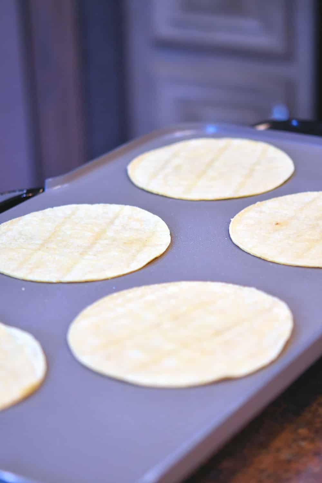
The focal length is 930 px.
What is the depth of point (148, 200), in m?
0.769
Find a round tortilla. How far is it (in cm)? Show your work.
Position in the image: (181, 334)
Endpoints: (67, 339), (291, 326)
Apparent span = sqrt((291 - 67)**2 + (339 - 326)**2) = 224 px
Actual span ~ 14.8 cm
Distance from the camera = focal length * actual span / apparent span = 930 * 14.8 / 224 = 61.4 cm
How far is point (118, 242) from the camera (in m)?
0.711
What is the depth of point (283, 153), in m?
0.819
